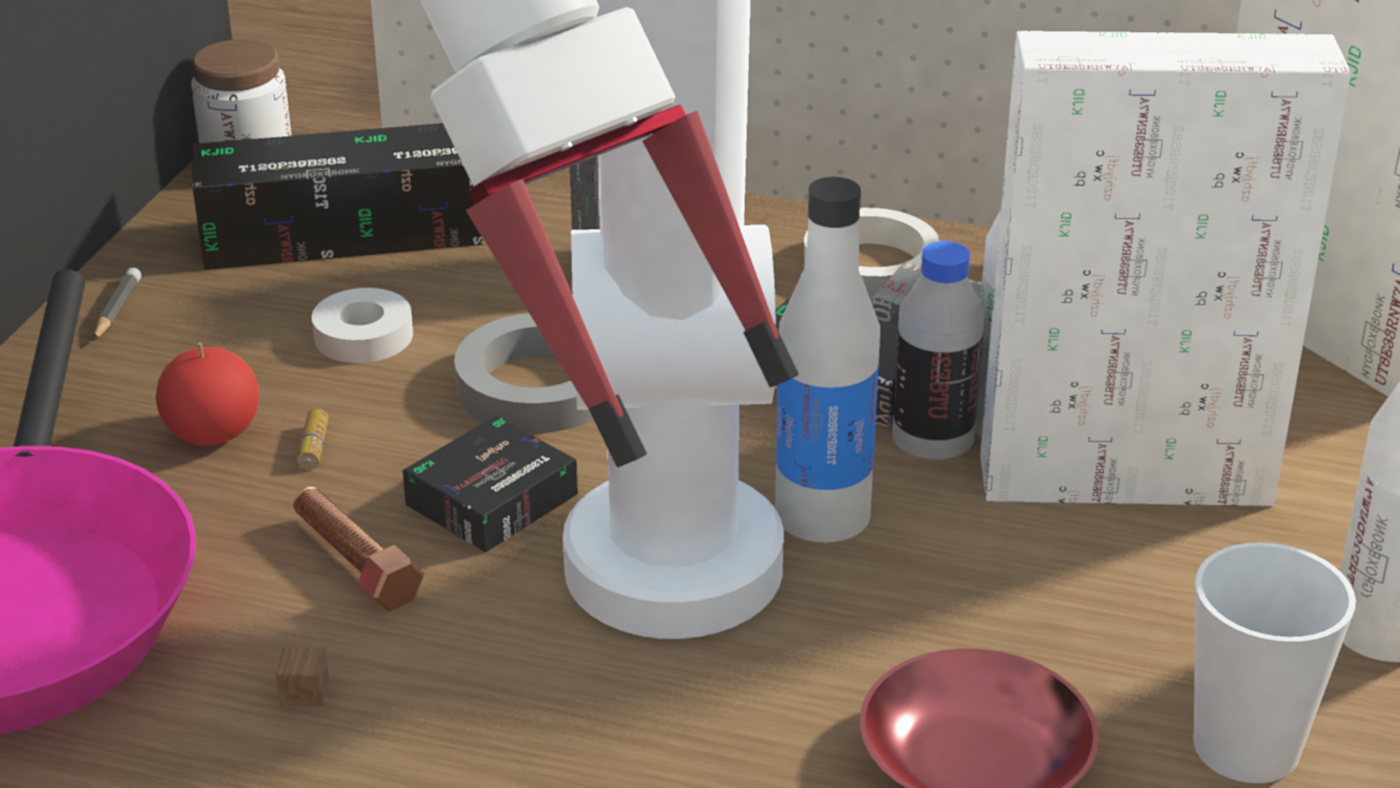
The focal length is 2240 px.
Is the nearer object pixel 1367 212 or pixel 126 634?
pixel 126 634

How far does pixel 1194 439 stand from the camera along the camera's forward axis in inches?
54.49

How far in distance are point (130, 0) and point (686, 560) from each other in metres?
0.674

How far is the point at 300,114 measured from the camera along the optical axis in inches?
130.75

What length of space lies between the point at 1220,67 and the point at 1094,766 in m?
0.393

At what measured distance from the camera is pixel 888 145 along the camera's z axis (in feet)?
6.744

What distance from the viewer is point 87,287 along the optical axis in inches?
64.31

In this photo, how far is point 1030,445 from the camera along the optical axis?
54.73 inches

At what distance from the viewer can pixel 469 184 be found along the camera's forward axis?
165.4cm

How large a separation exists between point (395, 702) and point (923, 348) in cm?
40.1

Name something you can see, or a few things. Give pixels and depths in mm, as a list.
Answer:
- cup (1259, 672): 1152 mm
- bowl (978, 723): 1239 mm

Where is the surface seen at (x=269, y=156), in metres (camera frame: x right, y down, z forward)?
(-0.318, -0.176, 1.654)

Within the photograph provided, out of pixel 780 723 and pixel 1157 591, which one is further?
pixel 1157 591

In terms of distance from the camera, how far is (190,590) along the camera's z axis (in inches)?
52.84

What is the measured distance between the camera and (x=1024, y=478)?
140.4 centimetres

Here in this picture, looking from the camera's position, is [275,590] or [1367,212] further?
[1367,212]

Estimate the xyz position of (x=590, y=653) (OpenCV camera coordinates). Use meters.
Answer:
(-0.063, 0.150, 1.294)

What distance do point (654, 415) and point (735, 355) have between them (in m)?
0.065
